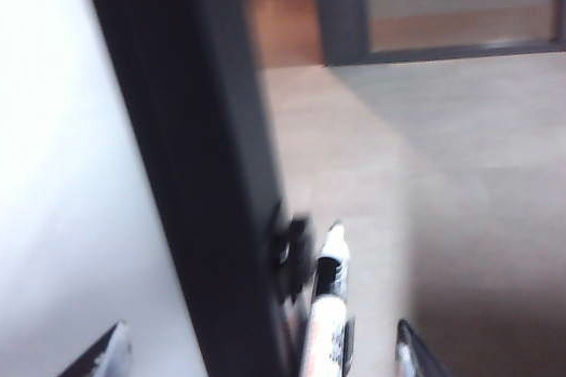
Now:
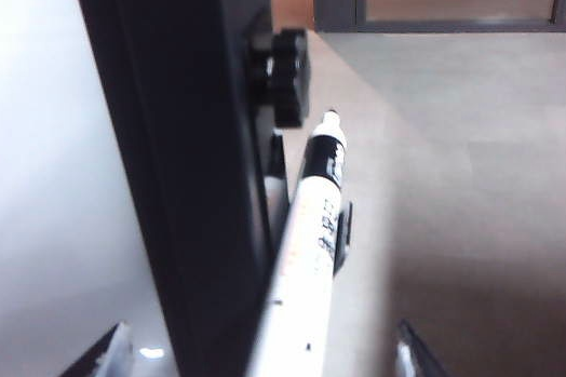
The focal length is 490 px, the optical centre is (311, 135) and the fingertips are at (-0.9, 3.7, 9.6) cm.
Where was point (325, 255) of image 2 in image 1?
[334, 368]
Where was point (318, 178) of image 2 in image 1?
[325, 299]
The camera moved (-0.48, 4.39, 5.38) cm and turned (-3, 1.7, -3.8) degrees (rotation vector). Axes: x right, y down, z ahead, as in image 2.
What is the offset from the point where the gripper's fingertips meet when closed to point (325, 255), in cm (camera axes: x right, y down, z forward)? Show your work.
Match in image 1: (334, 368)
Lens distortion: small
Without the rotation = (334, 368) rotated by (3, -1.7, 3.8) degrees = (305, 338)
Parallax in y = 338 - 255 = 83 px
Pixels from centre = 338 - 135 = 203 px
Depth = (focal length · move down - pixels from centre · move ahead) / parallax = (490 · 4.39 - 203 · 5.38) / 83 = (2151.1 - 1092.14) / 83 = 1058.96 / 83 = 12.8 cm
Right of the camera = (x - centre x) · depth / focal length = (325 - 311) · 12.8 / 490 = 0.4 cm
Down from the camera = (y - centre y) · depth / focal length = (255 - 135) · 12.8 / 490 = 3.1 cm
Offset = (right, down, depth) - fingertips = (0.4, 3.1, 12.8) - (-0.9, 3.7, 9.6) = (1.3, -0.6, 3.2) cm
Between the fingers? no
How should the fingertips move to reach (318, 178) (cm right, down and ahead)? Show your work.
Match in image 1: (325, 299)
Lens distortion: small
Without the rotation = (325, 299) rotated by (3, -1.7, 3.8) degrees = (300, 271)
Parallax in y = 271 - 178 = 93 px
Pixels from centre = 271 - 135 = 136 px
Depth = (focal length · move down - pixels from centre · move ahead) / parallax = (490 · 4.39 - 136 · 5.38) / 93 = (2151.1 - 731.68) / 93 = 1419.42 / 93 = 15.3 cm
Right of the camera = (x - centre x) · depth / focal length = (318 - 311) · 15.3 / 490 = 0.2 cm
Down from the camera = (y - centre y) · depth / focal length = (178 - 135) · 15.3 / 490 = 1.3 cm
Offset = (right, down, depth) - fingertips = (0.2, 1.3, 15.3) - (-0.9, 3.7, 9.6) = (1.1, -2.4, 5.7) cm
Between the fingers? no
